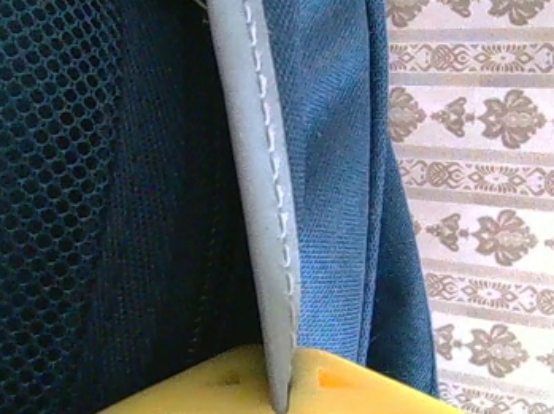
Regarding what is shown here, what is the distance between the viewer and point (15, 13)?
0.269 feet

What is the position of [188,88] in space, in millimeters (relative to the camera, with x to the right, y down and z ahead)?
(-14, -19, 96)

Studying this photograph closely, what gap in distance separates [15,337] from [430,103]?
71.4 cm

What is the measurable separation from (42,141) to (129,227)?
0.02 metres

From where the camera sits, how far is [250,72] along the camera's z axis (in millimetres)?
80

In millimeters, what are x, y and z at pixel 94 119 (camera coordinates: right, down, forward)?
(-27, -13, 91)

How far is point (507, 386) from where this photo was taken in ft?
2.55

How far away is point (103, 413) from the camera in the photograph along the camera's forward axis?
73mm

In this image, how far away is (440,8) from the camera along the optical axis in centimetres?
72.2

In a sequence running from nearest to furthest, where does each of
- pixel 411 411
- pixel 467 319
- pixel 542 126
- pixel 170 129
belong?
pixel 411 411 → pixel 170 129 → pixel 542 126 → pixel 467 319

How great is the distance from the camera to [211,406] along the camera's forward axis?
0.07 m

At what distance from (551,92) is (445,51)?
12.8 cm

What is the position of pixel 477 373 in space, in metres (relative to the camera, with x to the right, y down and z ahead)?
(0.248, 0.205, 0.789)

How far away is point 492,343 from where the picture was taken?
77.4 centimetres

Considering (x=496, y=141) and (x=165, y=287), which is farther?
(x=496, y=141)

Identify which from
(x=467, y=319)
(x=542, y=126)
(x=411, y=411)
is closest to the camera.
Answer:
(x=411, y=411)

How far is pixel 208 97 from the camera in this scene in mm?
96

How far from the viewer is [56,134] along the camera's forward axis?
0.09 metres

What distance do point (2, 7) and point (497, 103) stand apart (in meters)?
0.71

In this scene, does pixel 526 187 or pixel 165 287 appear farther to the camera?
pixel 526 187

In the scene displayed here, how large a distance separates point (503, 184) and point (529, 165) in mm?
36

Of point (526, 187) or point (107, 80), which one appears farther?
point (526, 187)
